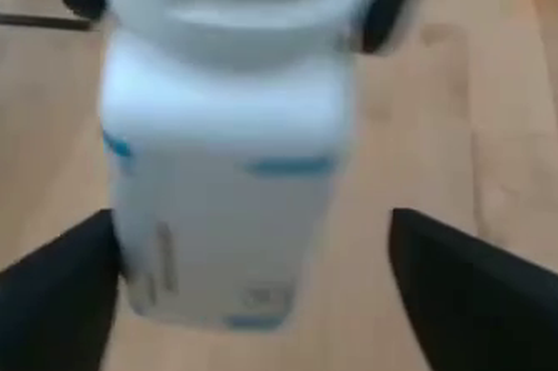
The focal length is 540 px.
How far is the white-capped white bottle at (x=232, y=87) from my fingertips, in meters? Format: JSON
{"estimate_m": 0.047}
